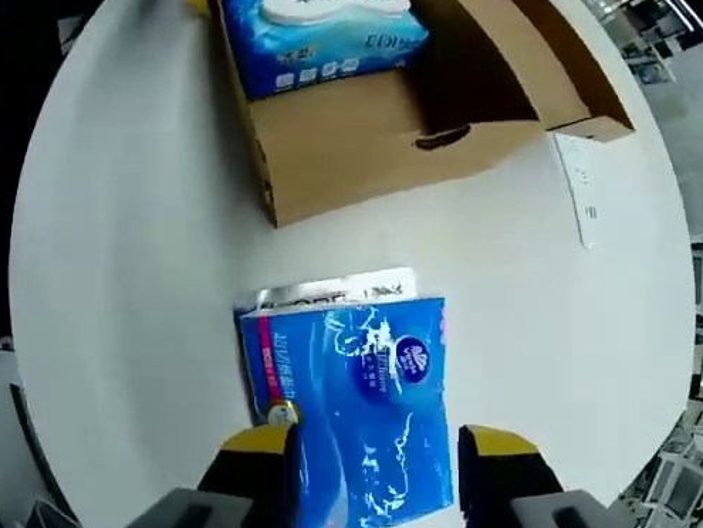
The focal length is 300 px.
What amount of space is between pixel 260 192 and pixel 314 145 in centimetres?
4.9

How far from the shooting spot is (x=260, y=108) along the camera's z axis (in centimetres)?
19.3

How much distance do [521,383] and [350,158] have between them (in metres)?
0.224

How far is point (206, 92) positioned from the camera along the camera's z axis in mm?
188

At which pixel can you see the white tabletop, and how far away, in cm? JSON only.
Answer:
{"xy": [118, 232], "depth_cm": 16.4}

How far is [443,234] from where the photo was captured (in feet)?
0.690

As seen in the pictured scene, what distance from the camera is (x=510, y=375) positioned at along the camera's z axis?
20.8 centimetres

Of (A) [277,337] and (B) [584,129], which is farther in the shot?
(B) [584,129]

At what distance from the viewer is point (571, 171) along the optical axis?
0.841ft

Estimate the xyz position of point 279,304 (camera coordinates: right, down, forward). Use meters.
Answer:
(-0.045, 0.025, 0.181)

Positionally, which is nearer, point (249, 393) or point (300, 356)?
point (300, 356)

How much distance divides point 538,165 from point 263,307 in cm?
27.9

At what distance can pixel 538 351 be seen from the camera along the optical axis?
0.217 m

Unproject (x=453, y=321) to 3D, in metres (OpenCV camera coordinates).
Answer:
(0.074, 0.041, 0.203)

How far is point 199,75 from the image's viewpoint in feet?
0.619

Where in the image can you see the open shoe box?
[360, 132]

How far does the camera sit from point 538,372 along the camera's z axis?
0.215 m

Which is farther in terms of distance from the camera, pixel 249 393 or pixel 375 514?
pixel 249 393

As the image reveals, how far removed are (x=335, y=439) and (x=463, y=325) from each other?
0.435 ft

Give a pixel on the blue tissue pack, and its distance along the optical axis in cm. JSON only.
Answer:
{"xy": [352, 395], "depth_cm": 11.6}
